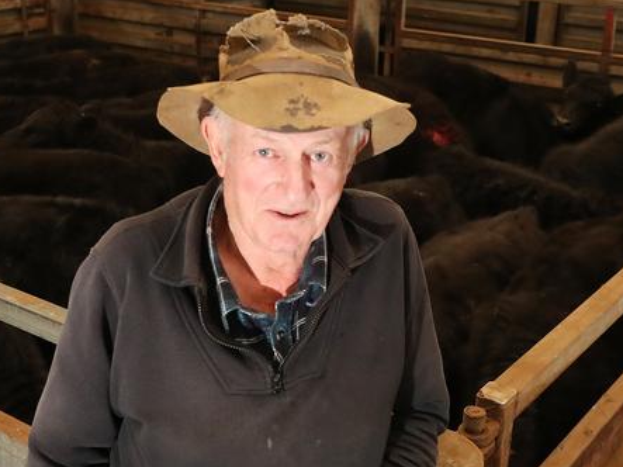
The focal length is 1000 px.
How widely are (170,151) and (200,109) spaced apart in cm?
537

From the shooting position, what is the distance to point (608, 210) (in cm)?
618

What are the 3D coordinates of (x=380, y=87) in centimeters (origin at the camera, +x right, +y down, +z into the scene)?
(56, -118, 809)

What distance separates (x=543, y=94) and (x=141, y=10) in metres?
4.43

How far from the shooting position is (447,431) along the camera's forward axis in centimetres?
219

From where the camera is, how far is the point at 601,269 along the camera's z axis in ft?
17.0

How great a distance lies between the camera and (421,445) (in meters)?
2.10

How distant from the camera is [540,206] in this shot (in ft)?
20.8

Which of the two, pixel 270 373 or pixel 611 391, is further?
pixel 611 391

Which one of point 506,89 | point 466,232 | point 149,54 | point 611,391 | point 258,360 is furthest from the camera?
point 149,54

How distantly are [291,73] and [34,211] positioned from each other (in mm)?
4215

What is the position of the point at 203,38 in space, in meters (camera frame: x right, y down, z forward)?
(-1.09, -1.96, 10.02)

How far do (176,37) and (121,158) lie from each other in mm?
3808

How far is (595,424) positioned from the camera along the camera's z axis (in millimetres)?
2887

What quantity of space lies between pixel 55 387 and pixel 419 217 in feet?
14.0

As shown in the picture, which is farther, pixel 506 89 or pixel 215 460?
pixel 506 89

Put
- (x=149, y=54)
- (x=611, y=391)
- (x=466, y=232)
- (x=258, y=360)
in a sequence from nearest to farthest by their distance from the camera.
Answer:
(x=258, y=360), (x=611, y=391), (x=466, y=232), (x=149, y=54)

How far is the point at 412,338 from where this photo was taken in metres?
2.14

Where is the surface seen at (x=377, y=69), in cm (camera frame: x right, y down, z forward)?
(62, -154, 933)

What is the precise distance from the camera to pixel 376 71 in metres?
9.04

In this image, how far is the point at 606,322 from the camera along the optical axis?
2715mm

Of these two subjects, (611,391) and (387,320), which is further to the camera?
(611,391)

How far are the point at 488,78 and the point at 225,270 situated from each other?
6959 millimetres
